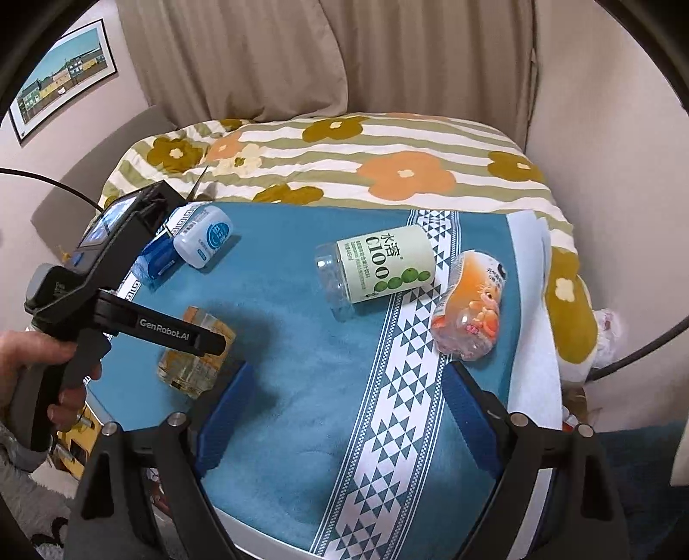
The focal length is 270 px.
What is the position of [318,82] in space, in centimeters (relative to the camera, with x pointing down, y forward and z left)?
(-103.3, 98.7, 13.2)

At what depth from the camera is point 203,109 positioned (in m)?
1.151

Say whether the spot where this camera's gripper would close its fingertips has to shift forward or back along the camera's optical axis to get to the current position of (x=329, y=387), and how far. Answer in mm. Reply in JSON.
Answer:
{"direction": "forward", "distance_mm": 98}

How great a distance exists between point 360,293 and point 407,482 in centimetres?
17.1

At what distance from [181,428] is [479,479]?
0.218 metres

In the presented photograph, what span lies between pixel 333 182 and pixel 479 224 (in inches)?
20.48

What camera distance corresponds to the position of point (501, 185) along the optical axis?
2.022 ft

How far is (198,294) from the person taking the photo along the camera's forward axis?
31.3cm

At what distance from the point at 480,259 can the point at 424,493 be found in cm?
20.5

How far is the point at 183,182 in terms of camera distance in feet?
3.057

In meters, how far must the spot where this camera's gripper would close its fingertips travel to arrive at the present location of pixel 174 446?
0.090

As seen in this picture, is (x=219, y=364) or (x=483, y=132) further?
(x=483, y=132)

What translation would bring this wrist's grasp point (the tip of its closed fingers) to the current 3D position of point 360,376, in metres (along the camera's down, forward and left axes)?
(0.038, 0.101, -0.013)

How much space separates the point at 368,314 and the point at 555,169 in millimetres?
1046

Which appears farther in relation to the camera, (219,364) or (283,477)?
(219,364)

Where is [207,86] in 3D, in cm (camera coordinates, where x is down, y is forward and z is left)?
(-120.3, 102.5, 80.2)

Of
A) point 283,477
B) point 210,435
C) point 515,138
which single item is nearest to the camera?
point 210,435

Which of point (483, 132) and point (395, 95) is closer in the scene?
point (483, 132)

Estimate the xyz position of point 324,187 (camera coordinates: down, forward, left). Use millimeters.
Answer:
(-308, 723, 61)

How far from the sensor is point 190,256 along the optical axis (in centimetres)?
30.9

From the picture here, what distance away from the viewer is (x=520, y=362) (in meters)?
0.174

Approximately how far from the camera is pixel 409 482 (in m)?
0.169

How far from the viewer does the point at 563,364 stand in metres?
0.330

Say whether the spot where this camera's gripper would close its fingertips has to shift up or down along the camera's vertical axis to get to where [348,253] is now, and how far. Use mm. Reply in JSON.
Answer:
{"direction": "up", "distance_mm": 71}

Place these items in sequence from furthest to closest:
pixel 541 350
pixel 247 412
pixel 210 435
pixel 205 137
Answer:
pixel 205 137, pixel 247 412, pixel 541 350, pixel 210 435

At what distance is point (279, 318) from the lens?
275mm

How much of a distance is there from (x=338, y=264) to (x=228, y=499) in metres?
0.246
